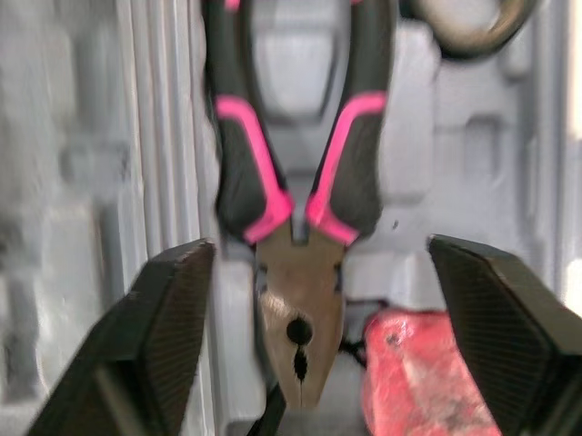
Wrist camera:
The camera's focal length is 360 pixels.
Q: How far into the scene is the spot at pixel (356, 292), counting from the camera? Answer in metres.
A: 0.121 metres.
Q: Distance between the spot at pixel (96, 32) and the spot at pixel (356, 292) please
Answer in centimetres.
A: 12.0 centimetres.
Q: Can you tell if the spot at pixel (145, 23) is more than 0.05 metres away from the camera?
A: Yep.
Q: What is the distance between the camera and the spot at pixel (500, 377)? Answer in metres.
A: 0.069 metres.
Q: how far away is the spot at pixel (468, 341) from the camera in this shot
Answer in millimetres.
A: 80 millimetres.
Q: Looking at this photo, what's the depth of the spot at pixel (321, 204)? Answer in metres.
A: 0.106 metres.
